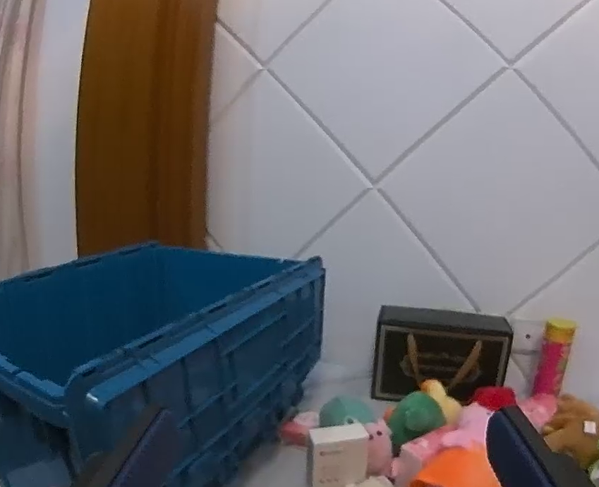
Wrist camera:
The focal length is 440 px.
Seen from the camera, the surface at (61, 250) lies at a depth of 1.505 meters.
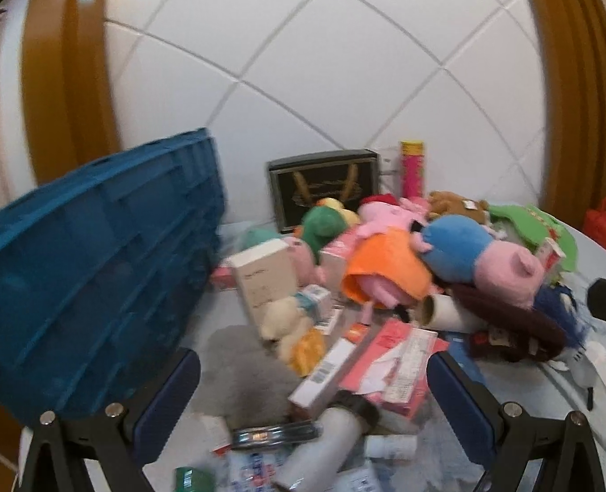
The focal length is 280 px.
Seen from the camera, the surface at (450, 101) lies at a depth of 0.670 meters.
